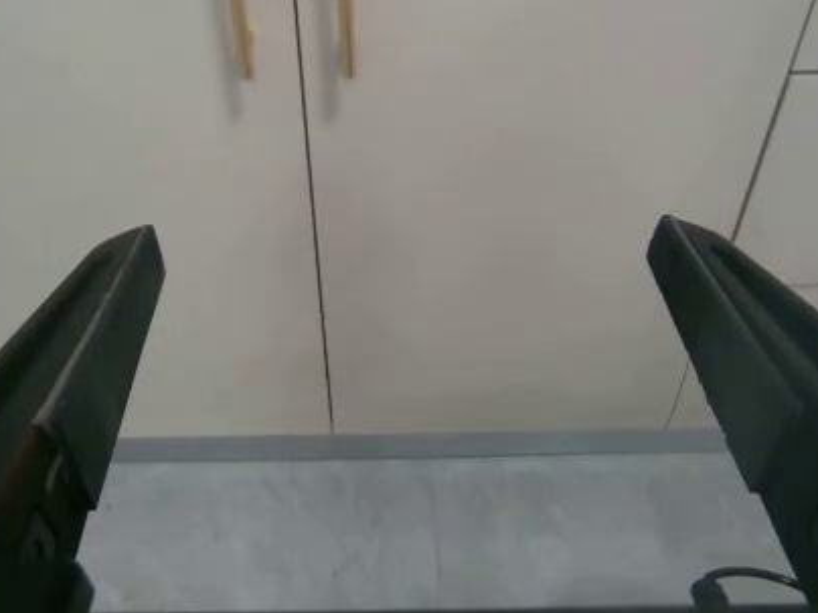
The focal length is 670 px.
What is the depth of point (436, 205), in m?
0.576
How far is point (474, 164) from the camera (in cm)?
55.2
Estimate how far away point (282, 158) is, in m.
0.549
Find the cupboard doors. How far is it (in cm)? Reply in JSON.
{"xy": [525, 144], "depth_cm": 54.2}
